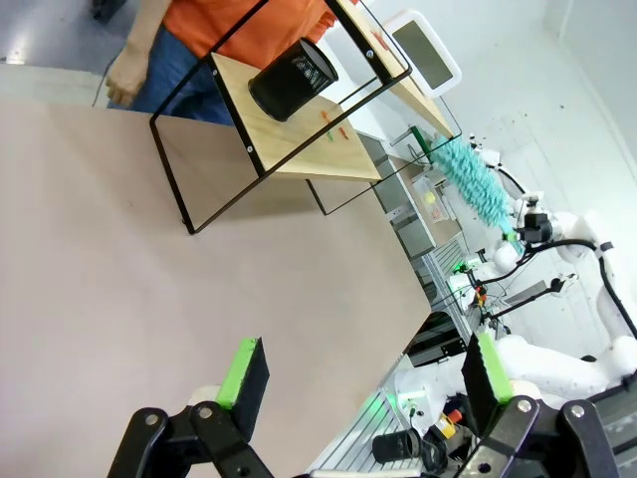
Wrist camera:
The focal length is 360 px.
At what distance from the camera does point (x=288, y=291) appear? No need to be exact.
0.62 m.
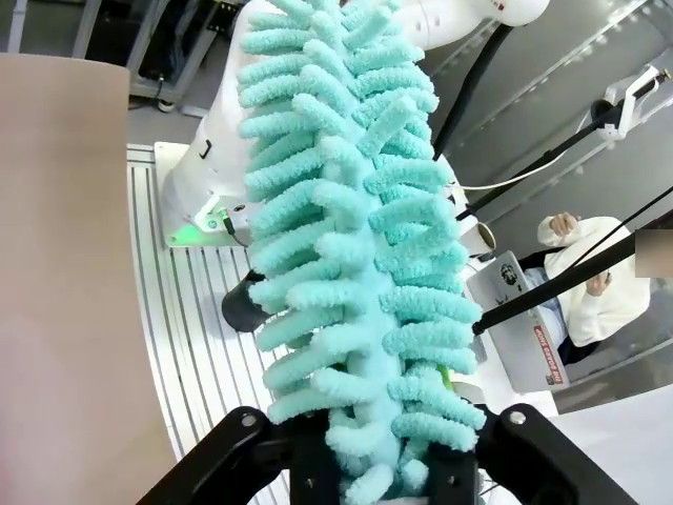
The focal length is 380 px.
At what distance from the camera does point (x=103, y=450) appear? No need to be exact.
0.30 m.
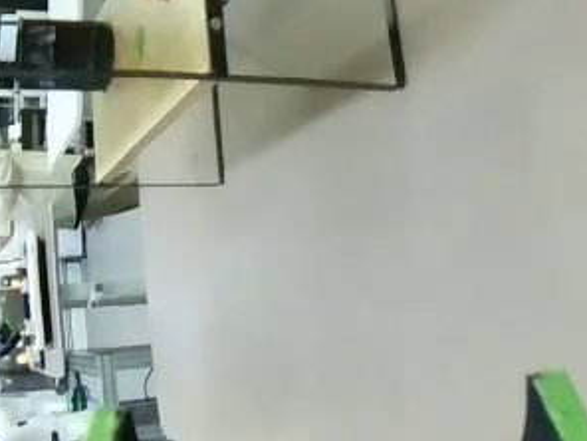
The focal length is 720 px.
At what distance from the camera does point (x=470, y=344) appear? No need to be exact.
0.47 m.
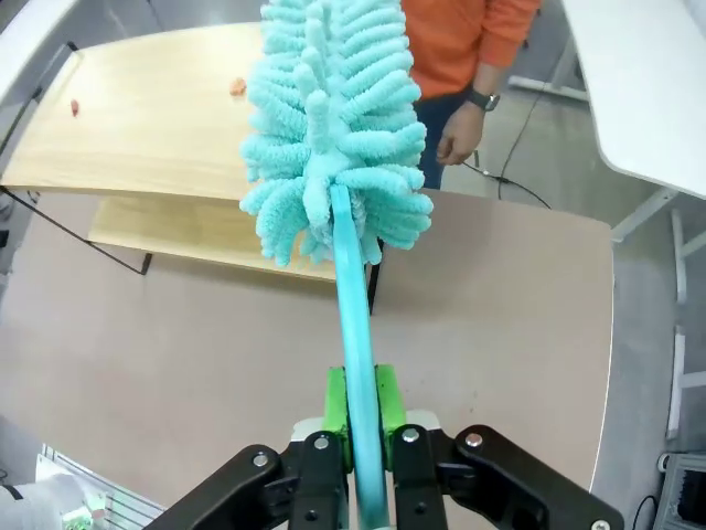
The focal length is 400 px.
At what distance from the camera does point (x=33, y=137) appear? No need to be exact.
0.32 m.
